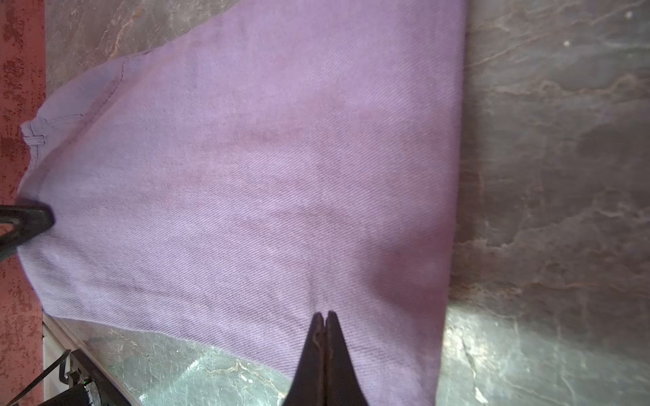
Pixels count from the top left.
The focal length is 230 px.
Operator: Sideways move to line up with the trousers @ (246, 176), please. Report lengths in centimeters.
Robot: Left: 4.1 centimeters.
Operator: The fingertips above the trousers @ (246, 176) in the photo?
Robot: No.
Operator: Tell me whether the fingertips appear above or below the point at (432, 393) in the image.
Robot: Above.
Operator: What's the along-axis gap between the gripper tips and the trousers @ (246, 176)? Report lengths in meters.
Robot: 0.062 meters.
